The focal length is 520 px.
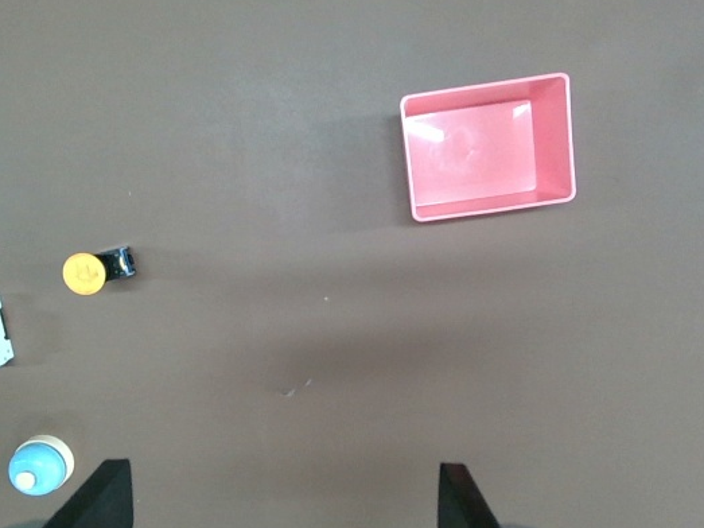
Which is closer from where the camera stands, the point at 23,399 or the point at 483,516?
the point at 483,516

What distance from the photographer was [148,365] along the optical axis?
1.809 ft

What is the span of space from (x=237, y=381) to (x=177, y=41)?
35.2 centimetres

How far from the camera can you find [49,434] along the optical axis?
56.0 centimetres

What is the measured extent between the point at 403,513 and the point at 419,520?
20 mm

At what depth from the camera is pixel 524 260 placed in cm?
54.4

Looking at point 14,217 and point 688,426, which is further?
point 688,426

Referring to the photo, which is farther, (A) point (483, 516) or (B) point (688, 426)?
(B) point (688, 426)

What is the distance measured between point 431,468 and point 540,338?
185mm

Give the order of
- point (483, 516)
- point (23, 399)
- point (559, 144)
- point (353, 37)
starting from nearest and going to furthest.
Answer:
point (483, 516)
point (559, 144)
point (353, 37)
point (23, 399)

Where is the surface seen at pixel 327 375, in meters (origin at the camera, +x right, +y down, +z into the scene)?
(-0.026, 0.120, 0.557)

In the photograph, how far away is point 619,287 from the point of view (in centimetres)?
55.0

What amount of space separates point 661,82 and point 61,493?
0.77 m

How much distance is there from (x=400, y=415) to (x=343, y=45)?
1.263 feet

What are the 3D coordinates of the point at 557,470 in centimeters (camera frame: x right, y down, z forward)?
(22.8, 23.0, 57.8)

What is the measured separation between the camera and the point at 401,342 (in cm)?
55.4

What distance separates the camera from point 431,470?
57.5cm

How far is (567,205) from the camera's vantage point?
53.7 cm

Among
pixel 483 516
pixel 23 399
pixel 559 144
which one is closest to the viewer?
pixel 483 516

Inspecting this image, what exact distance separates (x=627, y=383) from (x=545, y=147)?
270mm

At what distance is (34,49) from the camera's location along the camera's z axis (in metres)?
0.50

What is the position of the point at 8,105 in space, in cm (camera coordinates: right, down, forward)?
(-34.6, -16.0, 51.0)

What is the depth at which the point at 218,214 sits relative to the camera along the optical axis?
531 millimetres
